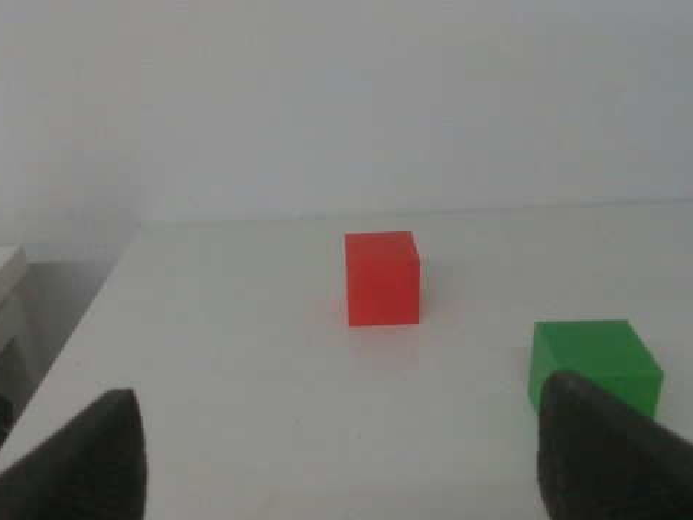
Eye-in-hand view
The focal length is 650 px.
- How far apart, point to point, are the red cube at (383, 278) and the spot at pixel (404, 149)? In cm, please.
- 20.7 centimeters
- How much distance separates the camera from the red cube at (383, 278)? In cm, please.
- 46.2 centimeters
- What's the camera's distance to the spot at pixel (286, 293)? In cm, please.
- 53.1 centimeters
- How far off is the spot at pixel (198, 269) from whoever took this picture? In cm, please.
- 58.1 centimeters
